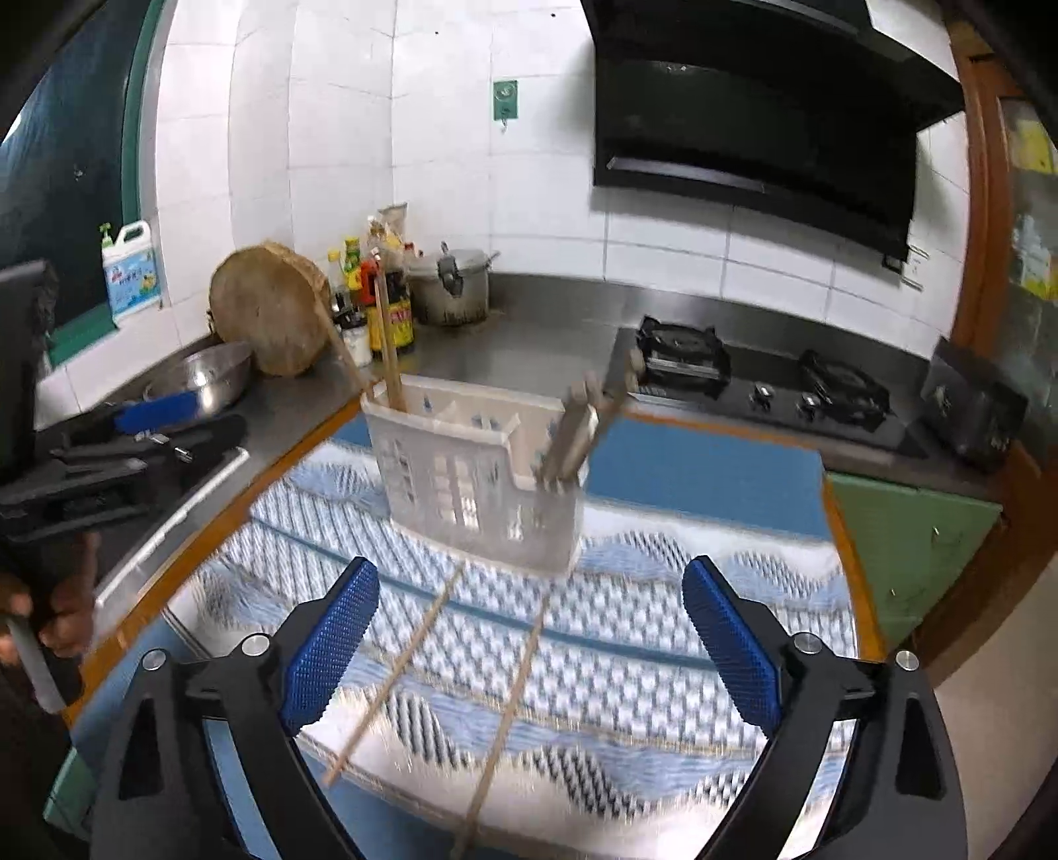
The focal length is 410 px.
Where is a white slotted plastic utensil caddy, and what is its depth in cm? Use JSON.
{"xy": [457, 458], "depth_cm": 30.5}
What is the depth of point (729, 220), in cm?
84.1
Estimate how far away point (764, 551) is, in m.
0.364
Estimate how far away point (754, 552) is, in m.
0.366
